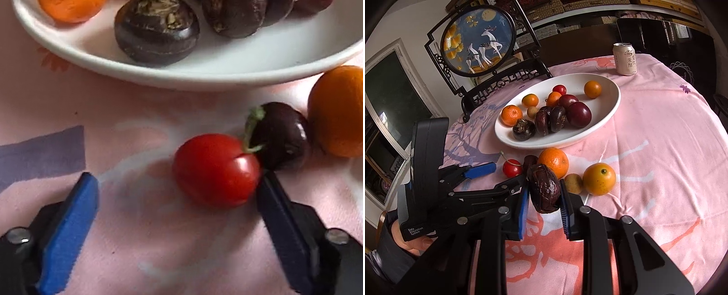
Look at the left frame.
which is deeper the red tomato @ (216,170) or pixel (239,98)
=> Pixel (239,98).
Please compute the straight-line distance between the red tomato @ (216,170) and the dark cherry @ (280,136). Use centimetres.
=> 2.9 centimetres.
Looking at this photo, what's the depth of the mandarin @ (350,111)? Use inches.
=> 4.2 inches.
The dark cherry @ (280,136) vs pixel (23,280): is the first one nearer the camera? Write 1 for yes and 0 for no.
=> 0
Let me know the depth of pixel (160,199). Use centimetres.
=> 12.5 centimetres.
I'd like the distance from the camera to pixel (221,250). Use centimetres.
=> 11.6 centimetres.
